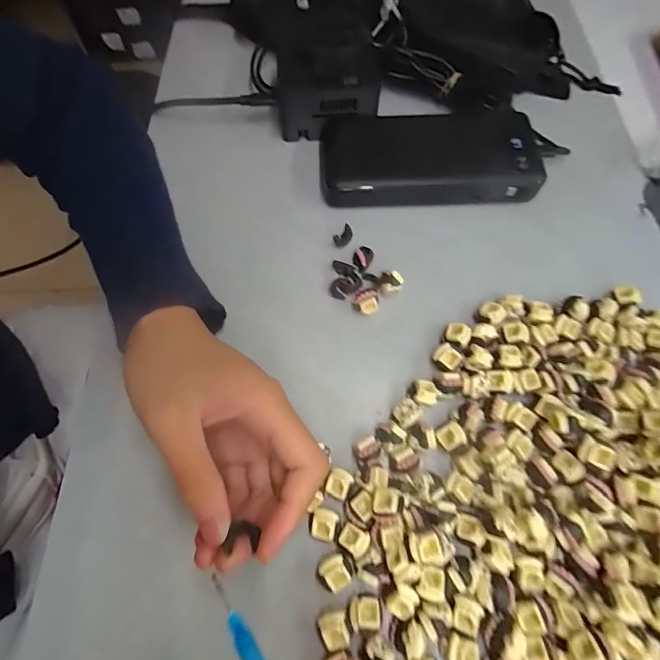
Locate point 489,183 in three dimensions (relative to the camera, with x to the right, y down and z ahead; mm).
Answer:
(114, -105, 289)

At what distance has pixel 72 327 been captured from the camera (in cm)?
42.3

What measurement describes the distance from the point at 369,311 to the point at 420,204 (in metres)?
0.101

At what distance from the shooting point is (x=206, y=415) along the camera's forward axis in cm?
18.2

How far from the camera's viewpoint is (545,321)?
255 millimetres

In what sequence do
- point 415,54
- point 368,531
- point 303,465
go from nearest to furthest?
point 303,465 → point 368,531 → point 415,54

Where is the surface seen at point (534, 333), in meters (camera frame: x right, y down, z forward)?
(0.126, 0.002, 0.252)

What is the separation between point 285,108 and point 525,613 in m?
0.353

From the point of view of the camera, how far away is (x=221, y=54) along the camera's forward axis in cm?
39.5

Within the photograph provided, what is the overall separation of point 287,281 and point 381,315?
0.229 ft

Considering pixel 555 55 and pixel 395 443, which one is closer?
pixel 395 443

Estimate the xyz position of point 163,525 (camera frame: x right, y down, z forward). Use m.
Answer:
(-0.092, 0.108, 0.220)

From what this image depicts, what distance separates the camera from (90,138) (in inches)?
10.41

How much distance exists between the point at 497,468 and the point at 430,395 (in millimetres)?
50

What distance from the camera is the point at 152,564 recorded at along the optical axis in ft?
0.697

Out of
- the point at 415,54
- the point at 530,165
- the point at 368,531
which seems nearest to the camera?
the point at 368,531

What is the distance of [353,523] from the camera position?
21.0 cm

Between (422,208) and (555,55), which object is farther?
(555,55)

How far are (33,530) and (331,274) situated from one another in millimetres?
399

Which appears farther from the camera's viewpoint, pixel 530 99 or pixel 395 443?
pixel 530 99

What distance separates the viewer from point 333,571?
19.9 cm

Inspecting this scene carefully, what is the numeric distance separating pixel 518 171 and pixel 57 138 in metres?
0.324

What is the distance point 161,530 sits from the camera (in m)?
0.220
